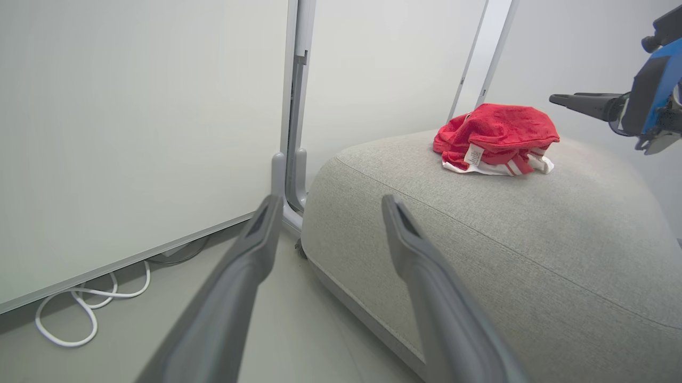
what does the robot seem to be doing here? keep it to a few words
handling a piece of clothing

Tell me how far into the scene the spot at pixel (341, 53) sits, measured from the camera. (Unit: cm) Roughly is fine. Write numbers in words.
seventy-two centimetres

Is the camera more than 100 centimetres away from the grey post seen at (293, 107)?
nope

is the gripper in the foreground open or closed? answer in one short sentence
the gripper is open.

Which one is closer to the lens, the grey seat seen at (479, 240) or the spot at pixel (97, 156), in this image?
the grey seat seen at (479, 240)

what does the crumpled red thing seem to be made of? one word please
fabric

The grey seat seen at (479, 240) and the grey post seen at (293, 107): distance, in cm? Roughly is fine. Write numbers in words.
fifty-five centimetres

